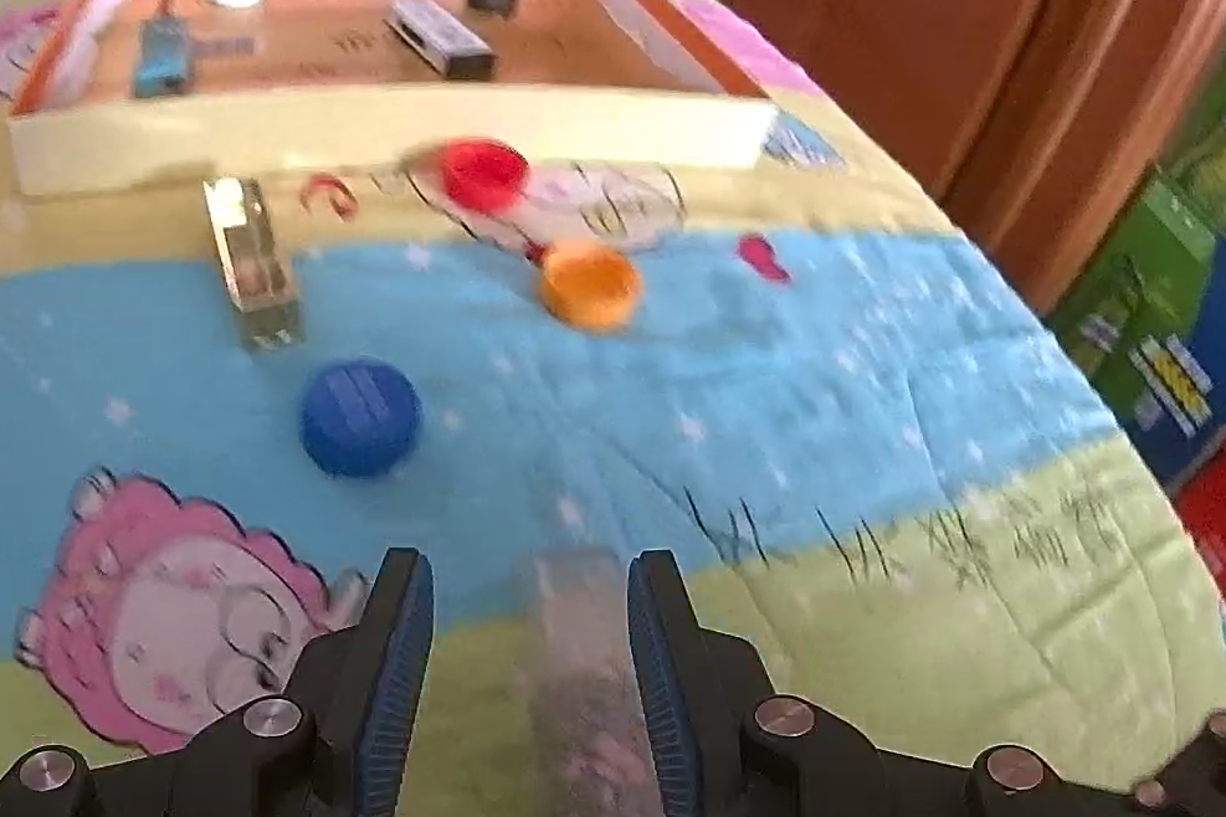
> I need the width of the orange cap at (594, 287).
A. 0.032 m
B. 0.070 m
C. 0.047 m
A
> Tell me how far into the scene the orange cap at (594, 287) sits, measured from the camera.
A. 0.129 m
B. 0.234 m
C. 0.072 m
D. 0.422 m
B
